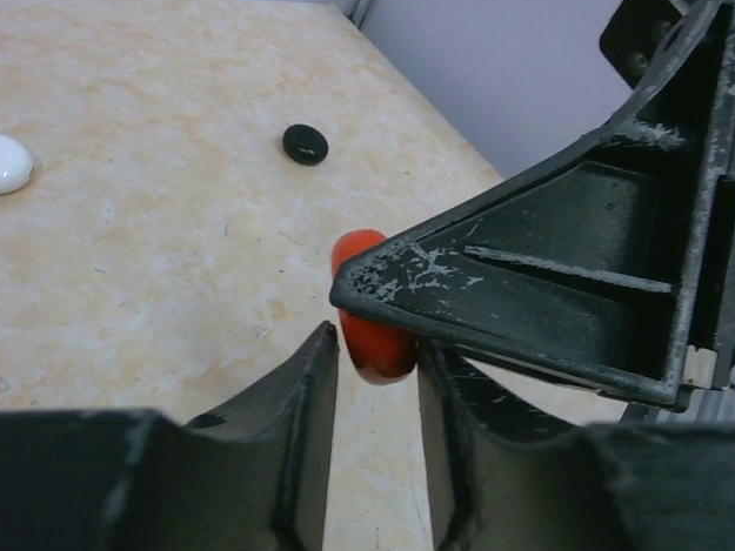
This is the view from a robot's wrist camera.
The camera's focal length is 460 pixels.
What depth does the camera see the spot at (565, 154) at? Round it. Answer: 11 cm.
Tell me whether the spot at (160, 142) is closer to the camera than the spot at (314, 91). Yes or no? Answer: Yes.
Estimate the distance between the camera and the spot at (349, 513). Round it. Answer: 30 cm.
Estimate how far from the lens the spot at (526, 235) is. Round it. Answer: 12 cm.
Could you estimate how far the spot at (422, 373) is from the camera? Round it. Answer: 11 cm.
